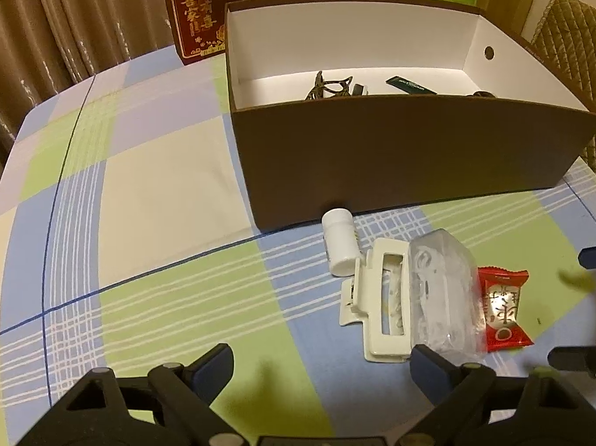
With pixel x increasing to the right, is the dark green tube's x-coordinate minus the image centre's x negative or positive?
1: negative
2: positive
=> 2
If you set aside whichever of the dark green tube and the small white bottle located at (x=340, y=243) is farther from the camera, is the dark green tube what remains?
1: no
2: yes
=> 1
